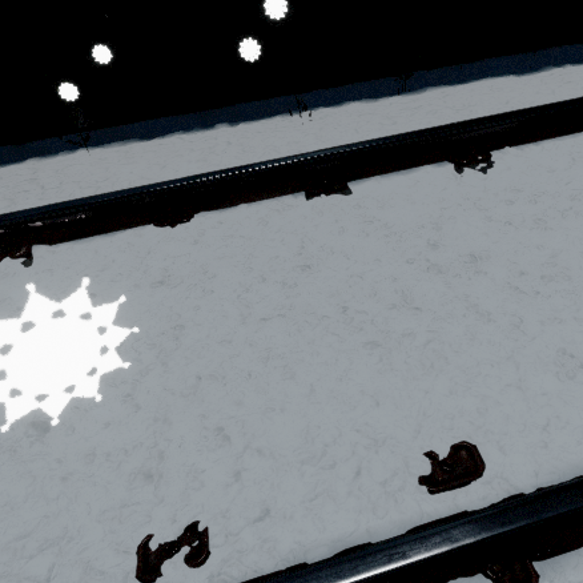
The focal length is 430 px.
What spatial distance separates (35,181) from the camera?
10.4 feet

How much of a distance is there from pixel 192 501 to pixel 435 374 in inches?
37.6

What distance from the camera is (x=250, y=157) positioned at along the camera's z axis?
2.99 metres

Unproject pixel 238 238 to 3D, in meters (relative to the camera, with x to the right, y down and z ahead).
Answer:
(-0.27, -0.28, 2.38)

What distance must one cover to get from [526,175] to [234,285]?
1.82 m

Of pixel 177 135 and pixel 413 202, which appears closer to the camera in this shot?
pixel 413 202

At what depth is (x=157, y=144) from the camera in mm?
3510

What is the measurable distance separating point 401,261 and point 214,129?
90.8 inches

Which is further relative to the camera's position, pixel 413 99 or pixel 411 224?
pixel 413 99

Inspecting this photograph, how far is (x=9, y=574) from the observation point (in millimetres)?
1354

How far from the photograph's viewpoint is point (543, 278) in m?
1.82

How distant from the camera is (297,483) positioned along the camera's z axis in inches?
54.3

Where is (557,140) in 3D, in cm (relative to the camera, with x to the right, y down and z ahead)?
(172, -98, 258)

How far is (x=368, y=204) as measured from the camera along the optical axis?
2428 millimetres

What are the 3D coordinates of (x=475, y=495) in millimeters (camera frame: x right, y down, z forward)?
(568, 628, 1236)

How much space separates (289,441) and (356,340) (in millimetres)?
499

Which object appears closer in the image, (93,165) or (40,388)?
(40,388)

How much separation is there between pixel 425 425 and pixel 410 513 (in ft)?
1.01

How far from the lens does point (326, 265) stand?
213cm

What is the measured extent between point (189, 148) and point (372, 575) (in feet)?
9.87

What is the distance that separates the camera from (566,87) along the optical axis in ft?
10.2

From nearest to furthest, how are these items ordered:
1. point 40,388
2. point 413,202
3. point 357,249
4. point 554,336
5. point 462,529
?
point 40,388 → point 462,529 → point 554,336 → point 357,249 → point 413,202

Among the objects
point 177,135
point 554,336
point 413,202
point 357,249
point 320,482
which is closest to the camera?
point 320,482
